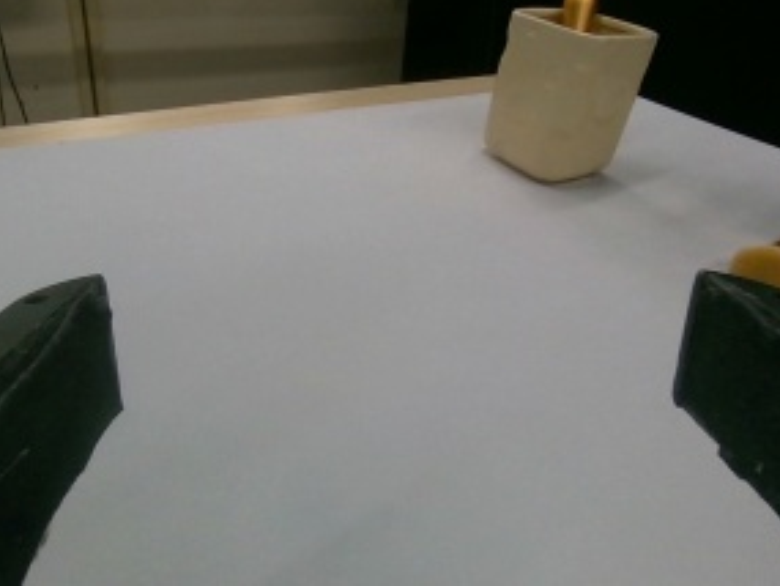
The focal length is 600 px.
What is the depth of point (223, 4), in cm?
154.0
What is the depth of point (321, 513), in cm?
19.9
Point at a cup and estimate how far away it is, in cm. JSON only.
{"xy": [567, 94], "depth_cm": 40.3}
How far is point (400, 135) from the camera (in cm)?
49.4
